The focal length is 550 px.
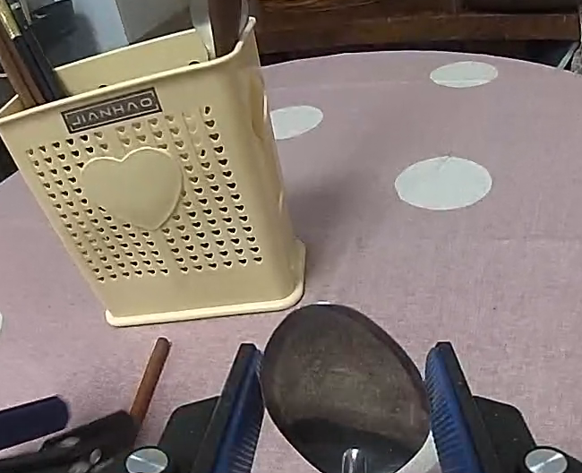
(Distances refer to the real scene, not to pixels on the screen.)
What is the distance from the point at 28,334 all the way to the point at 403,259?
26.6 centimetres

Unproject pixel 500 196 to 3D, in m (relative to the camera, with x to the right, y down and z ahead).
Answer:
(0.143, -0.027, 0.358)

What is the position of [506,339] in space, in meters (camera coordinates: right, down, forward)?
(0.110, 0.054, 0.265)

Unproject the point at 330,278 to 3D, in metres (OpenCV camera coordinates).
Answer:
(0.024, 0.025, 0.335)

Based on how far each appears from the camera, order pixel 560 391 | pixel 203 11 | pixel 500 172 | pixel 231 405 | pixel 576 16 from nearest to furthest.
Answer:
pixel 231 405 < pixel 560 391 < pixel 203 11 < pixel 500 172 < pixel 576 16

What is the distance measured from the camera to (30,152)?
268mm

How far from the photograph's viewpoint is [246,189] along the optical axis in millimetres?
275

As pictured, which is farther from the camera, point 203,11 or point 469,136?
point 469,136

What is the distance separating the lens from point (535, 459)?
0.08 metres

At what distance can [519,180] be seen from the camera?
369 millimetres

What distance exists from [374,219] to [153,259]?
0.495 ft

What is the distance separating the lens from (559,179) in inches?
14.04

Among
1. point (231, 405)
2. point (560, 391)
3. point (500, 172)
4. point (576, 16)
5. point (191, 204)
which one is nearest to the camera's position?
point (231, 405)

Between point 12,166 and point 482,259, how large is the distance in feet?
3.00

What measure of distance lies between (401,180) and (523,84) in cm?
19.4

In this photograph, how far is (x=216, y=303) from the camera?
329 mm

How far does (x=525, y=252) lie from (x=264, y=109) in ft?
0.57

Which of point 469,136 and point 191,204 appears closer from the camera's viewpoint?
point 191,204

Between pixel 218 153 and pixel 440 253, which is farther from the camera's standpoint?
pixel 440 253

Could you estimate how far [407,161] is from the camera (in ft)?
1.38

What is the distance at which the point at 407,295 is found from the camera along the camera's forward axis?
0.31 m

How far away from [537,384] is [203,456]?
0.666ft

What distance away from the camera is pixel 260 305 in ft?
1.06
